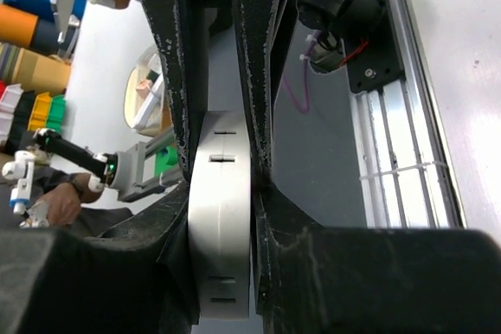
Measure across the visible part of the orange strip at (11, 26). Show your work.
Physical size ≈ 22.2 cm
Edges: (6, 42), (17, 10)
Apparent size = √((17 - 6)² + (42 - 10)²) = 34 px
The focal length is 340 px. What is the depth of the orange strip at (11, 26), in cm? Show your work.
Distance = focal length × physical size / apparent size = 340 × 22.2 / 34 = 222.0 cm
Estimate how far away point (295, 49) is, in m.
0.565
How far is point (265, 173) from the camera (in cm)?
10.7
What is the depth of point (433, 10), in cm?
38.6
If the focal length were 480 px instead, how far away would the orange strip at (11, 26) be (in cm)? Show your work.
Distance = focal length × physical size / apparent size = 480 × 22.2 / 34 = 313.4 cm
